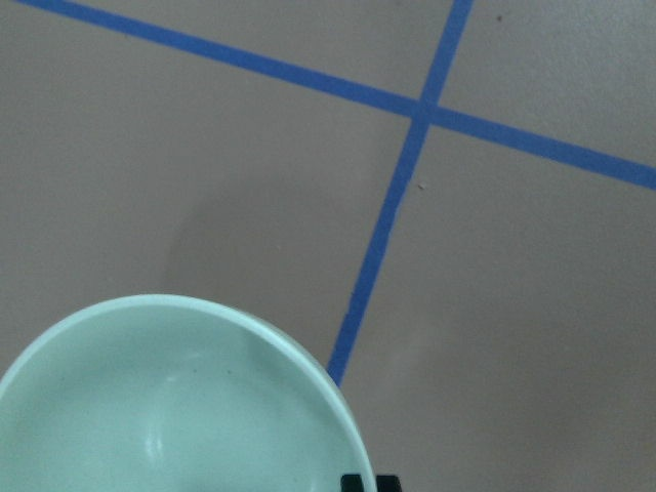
Would you say the spot at (640, 397) lies more than 0.31 m from where the camera is? Return a boolean. False
Would you say the spot at (507, 334) lies more than 0.51 m from where the camera is? Return a boolean. False
Would you say the spot at (245, 423) lies more than 0.1 m from where the camera is? Return a boolean. True
